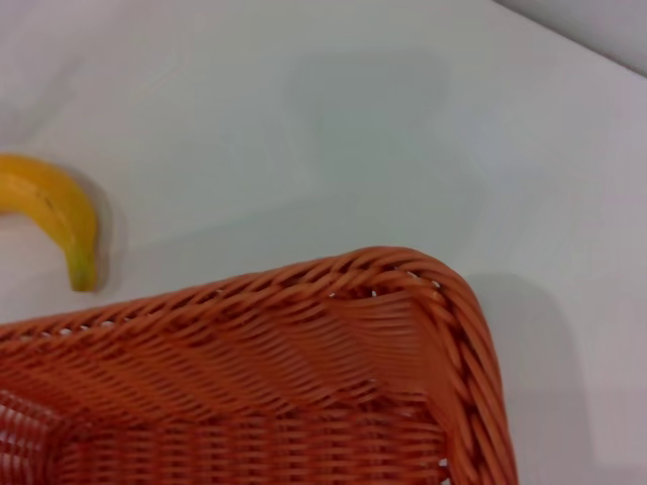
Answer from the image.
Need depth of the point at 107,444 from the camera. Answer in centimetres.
32.6

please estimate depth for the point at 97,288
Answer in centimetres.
36.7

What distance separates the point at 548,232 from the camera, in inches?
12.7

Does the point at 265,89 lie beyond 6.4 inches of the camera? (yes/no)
Yes

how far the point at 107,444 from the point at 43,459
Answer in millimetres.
35

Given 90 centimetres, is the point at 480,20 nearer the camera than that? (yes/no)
Yes

